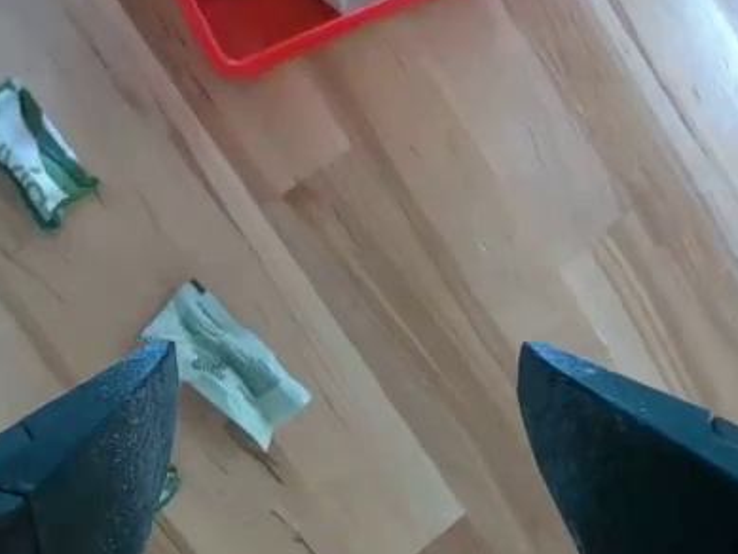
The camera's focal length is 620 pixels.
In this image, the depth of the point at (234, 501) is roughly 8.8 inches.
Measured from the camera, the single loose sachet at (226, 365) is 8.6 inches away.
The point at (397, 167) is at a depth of 9.6 inches.
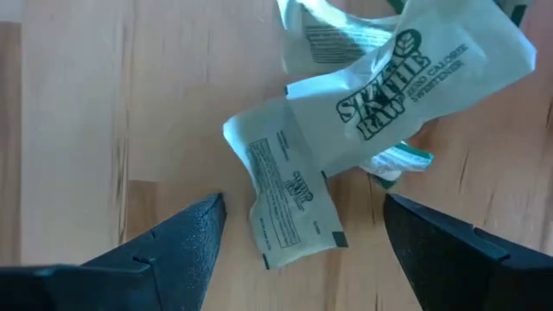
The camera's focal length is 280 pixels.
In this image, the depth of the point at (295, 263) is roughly 4.3 inches.
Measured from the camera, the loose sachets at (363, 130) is 3.2 inches away.
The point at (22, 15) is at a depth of 4.2 inches.
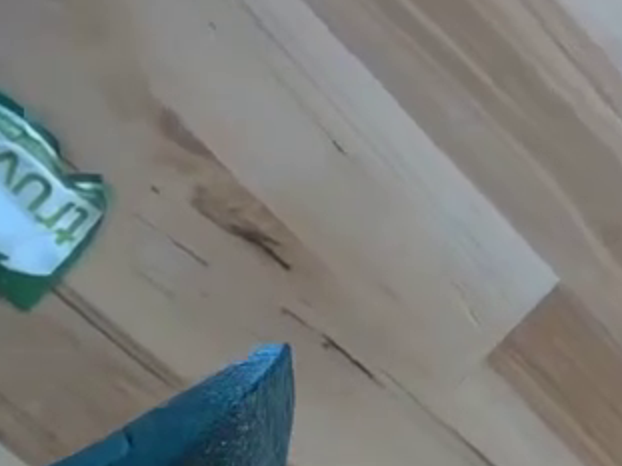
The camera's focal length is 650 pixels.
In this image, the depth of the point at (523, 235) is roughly 6.8 inches.
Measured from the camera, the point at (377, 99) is 6.8 inches away.
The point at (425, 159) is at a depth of 6.8 inches.
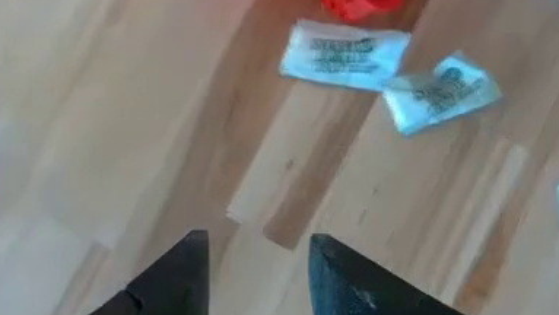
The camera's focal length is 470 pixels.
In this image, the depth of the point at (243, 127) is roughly 10.4 inches.
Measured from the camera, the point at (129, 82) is 10.3 inches away.
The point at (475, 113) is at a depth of 10.9 inches.
